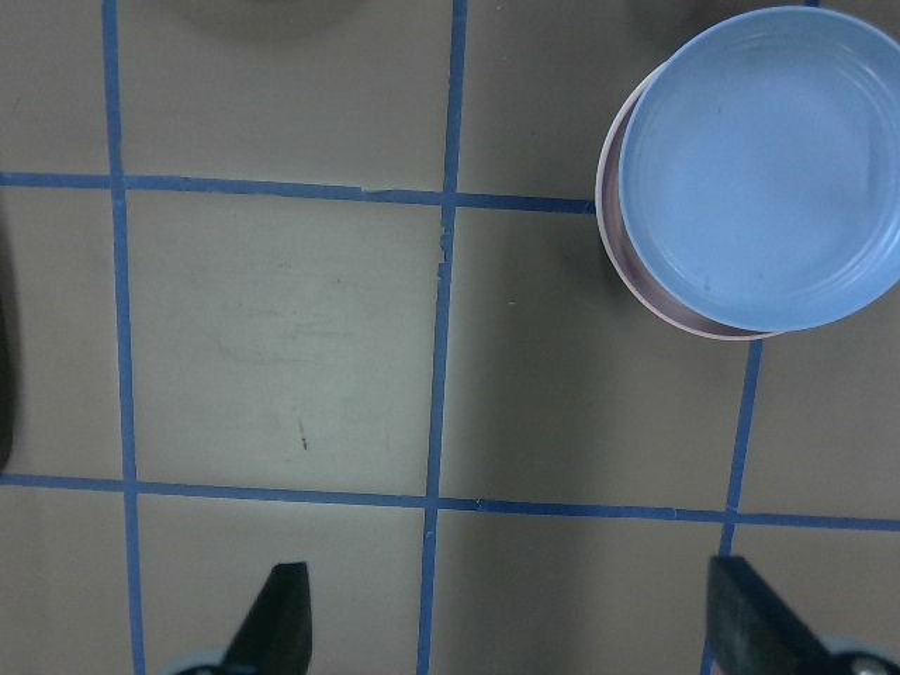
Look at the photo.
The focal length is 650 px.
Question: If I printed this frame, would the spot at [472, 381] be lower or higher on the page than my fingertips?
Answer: Higher.

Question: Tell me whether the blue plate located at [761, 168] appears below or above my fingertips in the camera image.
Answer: Above.

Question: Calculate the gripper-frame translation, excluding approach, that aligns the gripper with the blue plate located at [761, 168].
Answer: Right: 18.9 centimetres; up: 14.1 centimetres.

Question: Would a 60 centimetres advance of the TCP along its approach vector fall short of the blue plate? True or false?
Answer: False.

